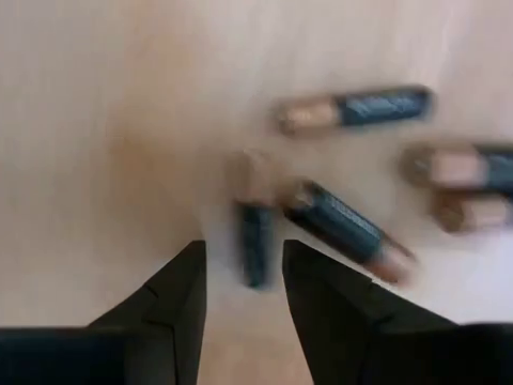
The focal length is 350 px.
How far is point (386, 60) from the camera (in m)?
0.095
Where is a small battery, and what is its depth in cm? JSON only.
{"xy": [314, 116], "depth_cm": 9.2}
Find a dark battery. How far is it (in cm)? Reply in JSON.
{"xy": [464, 166], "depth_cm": 9.4}
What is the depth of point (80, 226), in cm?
9.2
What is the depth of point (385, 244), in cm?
10.1
